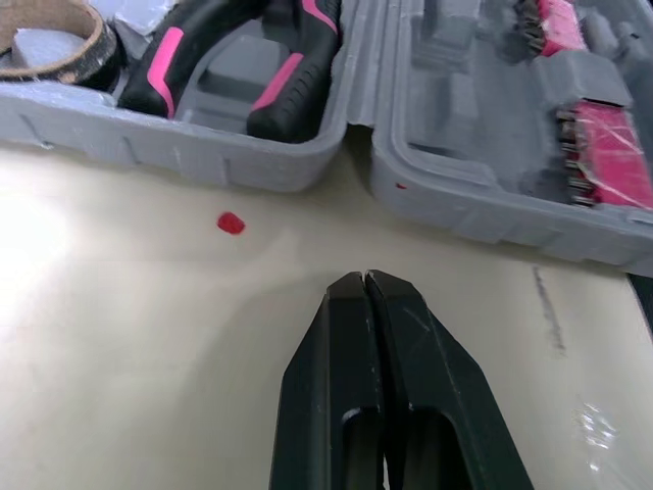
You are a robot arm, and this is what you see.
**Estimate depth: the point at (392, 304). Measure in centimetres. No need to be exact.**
7

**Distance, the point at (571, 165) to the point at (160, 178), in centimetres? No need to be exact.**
12

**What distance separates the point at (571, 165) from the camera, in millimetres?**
123

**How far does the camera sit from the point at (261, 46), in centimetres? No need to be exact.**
14

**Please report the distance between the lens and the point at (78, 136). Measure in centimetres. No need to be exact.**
10

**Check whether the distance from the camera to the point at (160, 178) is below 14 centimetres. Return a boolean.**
True

